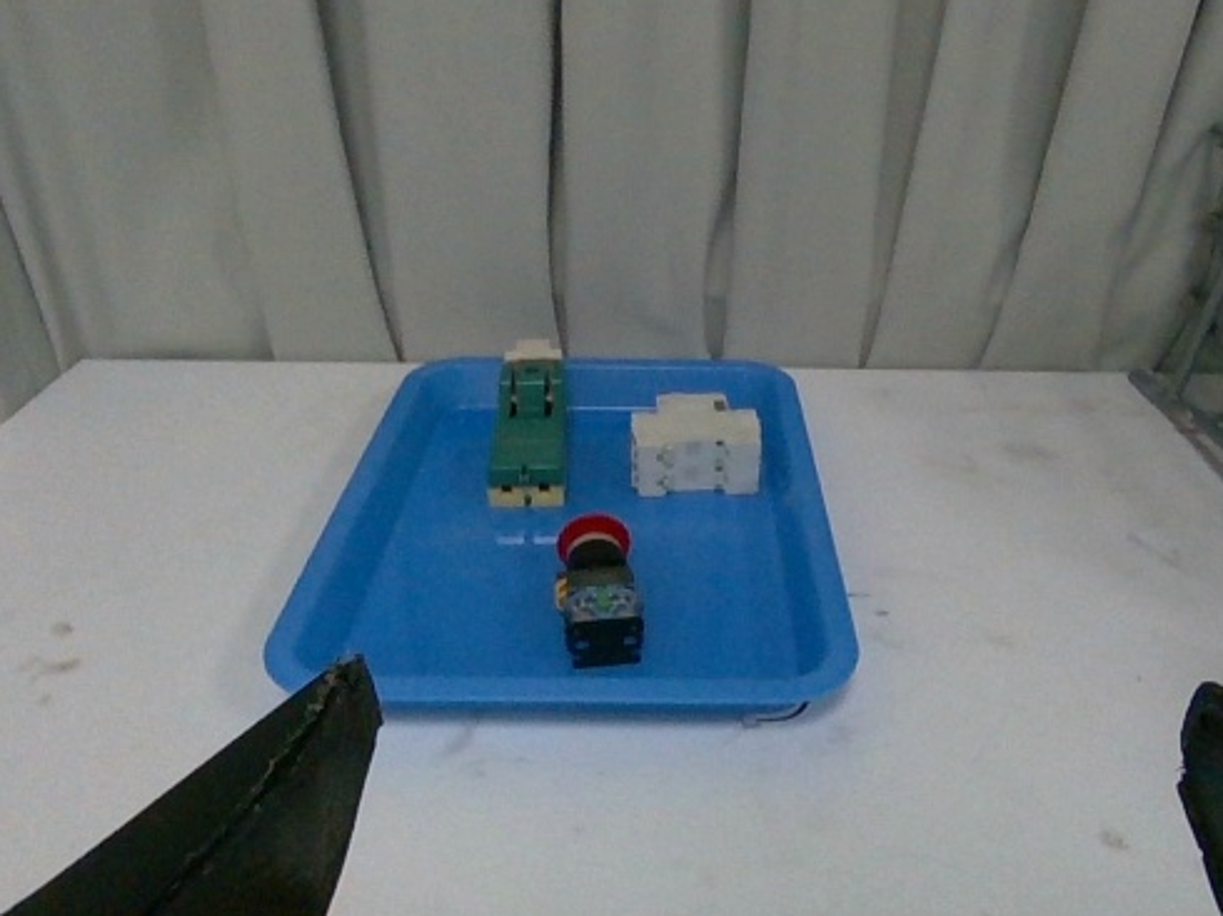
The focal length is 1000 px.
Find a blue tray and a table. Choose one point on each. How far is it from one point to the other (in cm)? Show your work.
Blue tray: pixel (415, 597), depth ~ 51.7 cm
Table: pixel (1052, 597), depth ~ 52.5 cm
Difference across the image ~ 33.4 cm
Depth difference = 52.5 - 51.7 = 0.8 cm
Distance = sqrt(difference across the image**2 + depth difference**2) = sqrt(33.4**2 + 0.8**2) = 33.4 cm
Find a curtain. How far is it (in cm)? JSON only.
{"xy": [475, 98], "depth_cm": 61.7}
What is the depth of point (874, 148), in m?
0.642
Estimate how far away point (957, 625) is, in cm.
50.5
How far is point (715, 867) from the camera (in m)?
0.382
